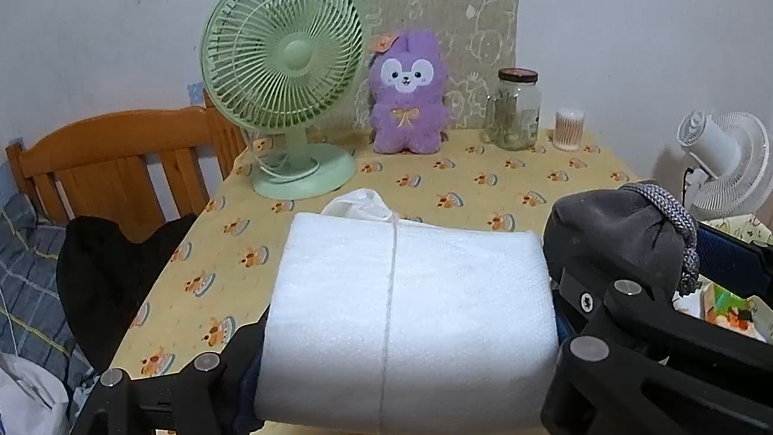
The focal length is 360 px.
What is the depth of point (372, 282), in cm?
9.2
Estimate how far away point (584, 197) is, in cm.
11.1
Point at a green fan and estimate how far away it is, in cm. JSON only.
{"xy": [283, 38], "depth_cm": 36.3}
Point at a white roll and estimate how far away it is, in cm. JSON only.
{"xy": [446, 349], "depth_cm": 8.1}
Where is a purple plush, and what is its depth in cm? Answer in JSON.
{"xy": [407, 75], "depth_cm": 59.1}
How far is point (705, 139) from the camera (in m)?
0.58
